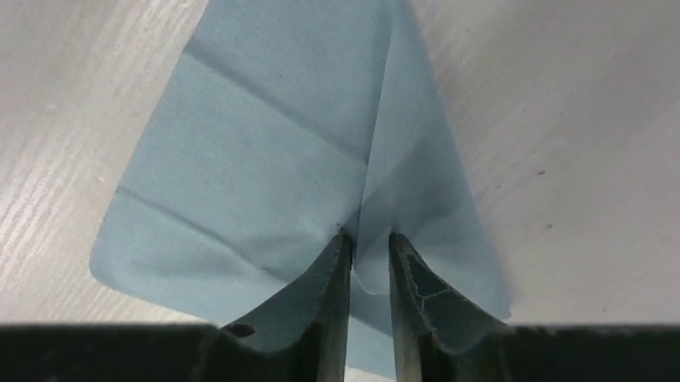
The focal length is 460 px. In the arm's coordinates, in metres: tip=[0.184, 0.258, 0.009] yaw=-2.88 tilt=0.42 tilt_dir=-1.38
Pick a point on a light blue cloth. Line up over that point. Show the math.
Light blue cloth: at (298, 127)
Where the gripper would land: (370, 240)
Gap right in the picture ≈ -0.019 m
Gap up in the picture ≈ 0.039 m
Picture right, in the arm's axes = (cos(yaw), sin(yaw)) = (cos(-2.88), sin(-2.88)) = (-0.966, -0.259)
Picture up, in the arm's axes = (-sin(yaw), cos(yaw)) = (0.259, -0.966)
Move = gap right × picture right + gap up × picture up = -0.019 × (-0.966, -0.259) + 0.039 × (0.259, -0.966) = (0.028, -0.033) m
Target = tip + move = (0.184, 0.258) + (0.028, -0.033) = (0.212, 0.225) m
Length of the move = √(0.028² + (-0.033)²) = 0.043 m
Lined up already (within 0.02 m)? 0.043 ≥ 0.02, so no
